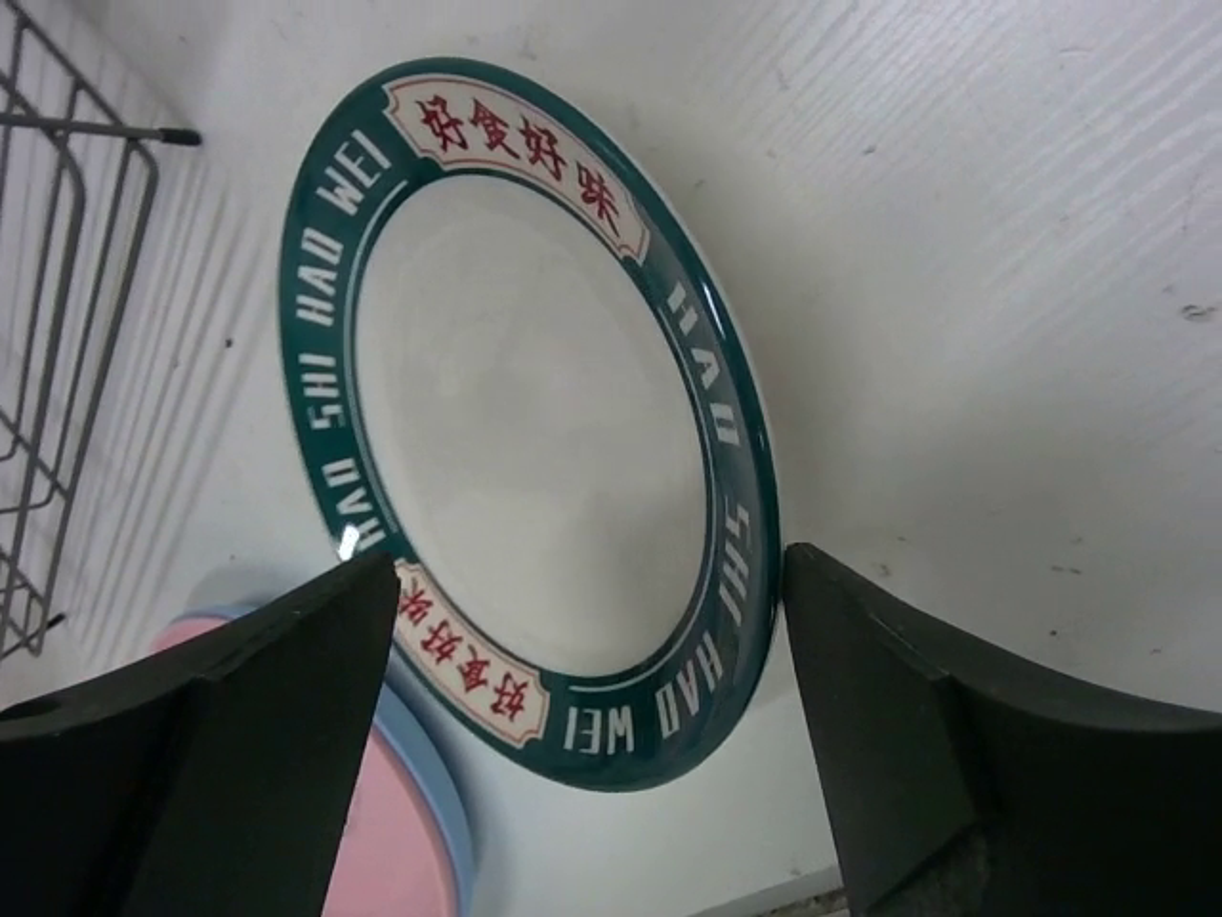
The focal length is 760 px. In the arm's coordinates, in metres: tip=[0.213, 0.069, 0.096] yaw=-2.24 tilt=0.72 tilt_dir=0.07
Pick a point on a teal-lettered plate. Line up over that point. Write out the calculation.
Teal-lettered plate: pixel (524, 400)
Going straight down, the gripper lands at: (725, 444)
Gap right in the picture ≈ -0.063 m
Gap up in the picture ≈ 0.005 m
Picture right, in the arm's axes = (cos(yaw), sin(yaw)) = (cos(-2.24), sin(-2.24)) = (-0.620, -0.784)
Picture up, in the arm's axes = (-sin(yaw), cos(yaw)) = (0.784, -0.620)
Move = gap right × picture right + gap up × picture up = -0.063 × (-0.620, -0.784) + 0.005 × (0.784, -0.620) = (0.043, 0.046) m
Goal = tip + move = (0.213, 0.069) + (0.043, 0.046) = (0.256, 0.115) m
Distance to move = √(0.043² + 0.046²) = 0.063 m
Lined up already (within 0.02 m)? 0.063 ≥ 0.02, so no
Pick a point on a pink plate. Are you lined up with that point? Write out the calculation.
Pink plate: pixel (392, 864)
Going straight down, the gripper lands at: (725, 444)
Gap right in the picture ≈ -0.147 m
Gap up in the picture ≈ -0.226 m
Picture right, in the arm's axes = (cos(yaw), sin(yaw)) = (cos(-2.24), sin(-2.24)) = (-0.620, -0.784)
Picture up, in the arm's axes = (-sin(yaw), cos(yaw)) = (0.784, -0.620)
Move = gap right × picture right + gap up × picture up = -0.147 × (-0.620, -0.784) + (-0.226) × (0.784, -0.620) = (-0.086, 0.255) m
Goal = tip + move = (0.213, 0.069) + (-0.086, 0.255) = (0.127, 0.324) m
Distance to move = √((-0.086)² + 0.255²) = 0.269 m
Lined up (within 0.02 m)? 0.269 ≥ 0.02, so no
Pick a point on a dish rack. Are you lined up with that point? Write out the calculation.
Dish rack: pixel (79, 170)
Going straight down, the gripper lands at: (725, 444)
Gap right in the picture ≈ -0.276 m
Gap up in the picture ≈ 0.074 m
Picture right, in the arm's axes = (cos(yaw), sin(yaw)) = (cos(-2.24), sin(-2.24)) = (-0.620, -0.784)
Picture up, in the arm's axes = (-sin(yaw), cos(yaw)) = (0.784, -0.620)
Move = gap right × picture right + gap up × picture up = -0.276 × (-0.620, -0.784) + 0.074 × (0.784, -0.620) = (0.229, 0.171) m
Goal = tip + move = (0.213, 0.069) + (0.229, 0.171) = (0.442, 0.240) m
Distance to move = √(0.229² + 0.171²) = 0.286 m
Lined up (within 0.02 m)? 0.286 ≥ 0.02, so no
